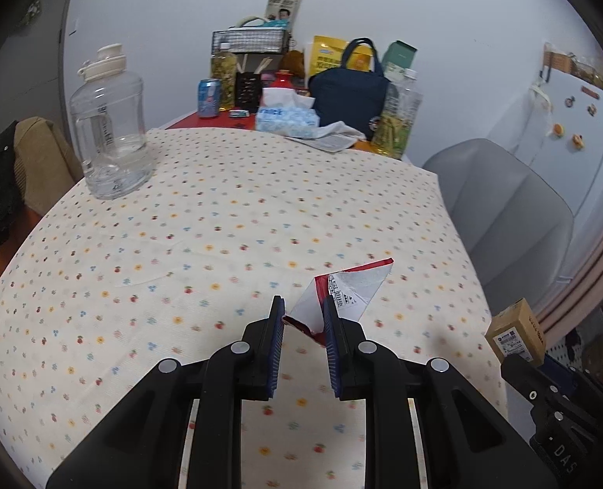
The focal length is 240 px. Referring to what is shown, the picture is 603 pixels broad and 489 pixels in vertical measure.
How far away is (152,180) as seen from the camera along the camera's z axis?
12.38 inches

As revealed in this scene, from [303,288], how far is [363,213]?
160 millimetres

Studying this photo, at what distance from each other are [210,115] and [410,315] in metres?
0.666

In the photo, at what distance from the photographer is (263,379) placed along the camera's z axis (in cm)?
6.4

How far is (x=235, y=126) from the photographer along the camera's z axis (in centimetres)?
53.7

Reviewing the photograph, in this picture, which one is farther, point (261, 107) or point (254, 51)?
point (254, 51)

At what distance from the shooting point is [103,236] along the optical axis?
22.1 cm

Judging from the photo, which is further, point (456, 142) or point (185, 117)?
point (456, 142)

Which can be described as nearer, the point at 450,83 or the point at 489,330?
the point at 489,330

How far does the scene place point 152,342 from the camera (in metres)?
0.156

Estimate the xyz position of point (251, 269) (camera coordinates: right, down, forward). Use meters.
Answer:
(-0.049, 0.024, 0.228)

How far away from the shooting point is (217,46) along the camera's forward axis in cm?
56.4

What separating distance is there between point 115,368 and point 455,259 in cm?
41.3

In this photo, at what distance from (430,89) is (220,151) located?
864 millimetres

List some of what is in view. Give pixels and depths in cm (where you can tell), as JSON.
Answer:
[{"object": "tissue pack", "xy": [286, 118], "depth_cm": 47.1}, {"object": "navy bag", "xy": [350, 91], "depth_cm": 50.8}, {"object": "blue can", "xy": [209, 98], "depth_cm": 52.7}, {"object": "dotted tablecloth", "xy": [224, 235], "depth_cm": 25.6}, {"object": "clear water jug", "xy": [109, 130]}]

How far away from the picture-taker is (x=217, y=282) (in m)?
0.212

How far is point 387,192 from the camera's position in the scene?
1.277ft

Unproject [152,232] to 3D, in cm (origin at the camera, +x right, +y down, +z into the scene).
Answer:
(-17.4, -1.4, 24.0)
